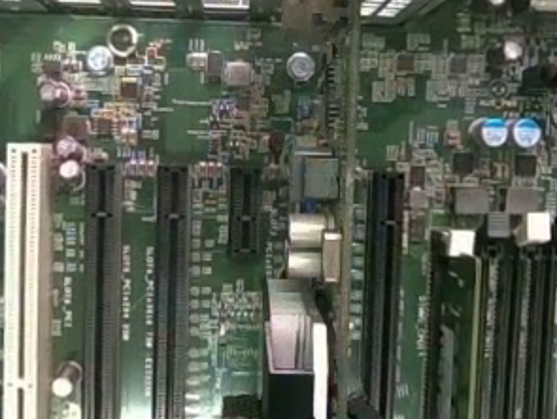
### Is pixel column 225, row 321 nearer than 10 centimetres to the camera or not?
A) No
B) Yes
A

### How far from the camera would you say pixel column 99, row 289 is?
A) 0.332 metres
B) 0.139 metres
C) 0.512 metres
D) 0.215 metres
D

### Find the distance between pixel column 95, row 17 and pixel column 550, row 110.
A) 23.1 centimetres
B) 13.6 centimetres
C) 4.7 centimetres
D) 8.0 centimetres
B

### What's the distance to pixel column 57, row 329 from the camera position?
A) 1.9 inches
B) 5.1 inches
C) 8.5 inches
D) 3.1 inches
C

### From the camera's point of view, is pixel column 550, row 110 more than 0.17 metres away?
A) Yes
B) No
A

